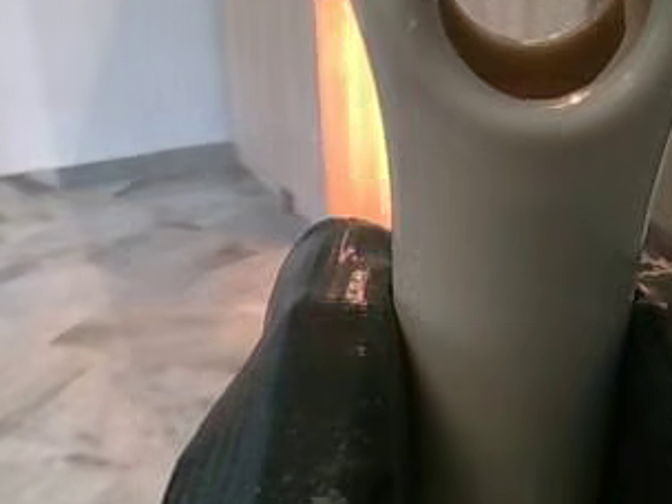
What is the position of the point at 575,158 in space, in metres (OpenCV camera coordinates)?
(0.017, -0.007, 0.062)

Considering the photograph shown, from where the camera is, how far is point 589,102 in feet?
0.20

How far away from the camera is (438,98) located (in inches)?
2.48

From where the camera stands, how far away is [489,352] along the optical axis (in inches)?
2.77

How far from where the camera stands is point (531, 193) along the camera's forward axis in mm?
63

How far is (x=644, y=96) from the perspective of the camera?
0.06 meters

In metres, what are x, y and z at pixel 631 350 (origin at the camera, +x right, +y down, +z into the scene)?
(0.025, 0.008, 0.074)

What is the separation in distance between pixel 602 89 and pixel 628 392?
0.03 metres

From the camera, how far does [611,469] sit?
7.8 cm

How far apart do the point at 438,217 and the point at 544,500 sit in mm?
29

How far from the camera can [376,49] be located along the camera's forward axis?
2.58 inches

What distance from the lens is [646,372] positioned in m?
0.07

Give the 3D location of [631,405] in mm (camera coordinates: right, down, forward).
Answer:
(25, 13, 74)

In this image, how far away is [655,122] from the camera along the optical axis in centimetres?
6.4
